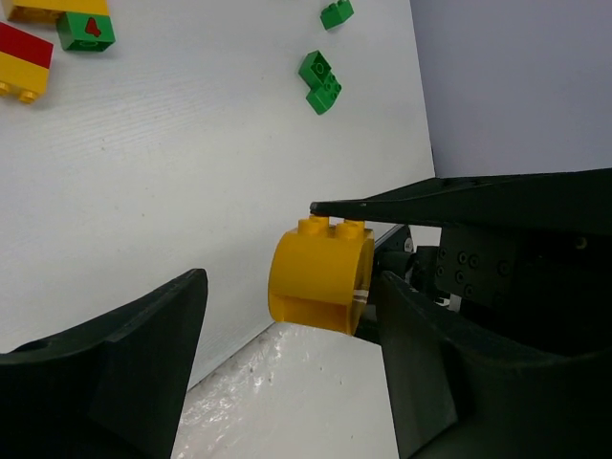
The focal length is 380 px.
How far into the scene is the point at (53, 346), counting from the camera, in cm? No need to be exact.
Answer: The depth is 7 centimetres.
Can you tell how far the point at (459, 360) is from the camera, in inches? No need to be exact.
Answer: It's 3 inches away.
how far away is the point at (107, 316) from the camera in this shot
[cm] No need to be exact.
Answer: It's roughly 10 centimetres from the lens.
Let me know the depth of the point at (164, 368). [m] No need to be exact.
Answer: That's 0.10 metres.
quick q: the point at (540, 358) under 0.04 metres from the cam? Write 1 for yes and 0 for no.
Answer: 0
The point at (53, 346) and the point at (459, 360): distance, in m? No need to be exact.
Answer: I get 0.08 metres.
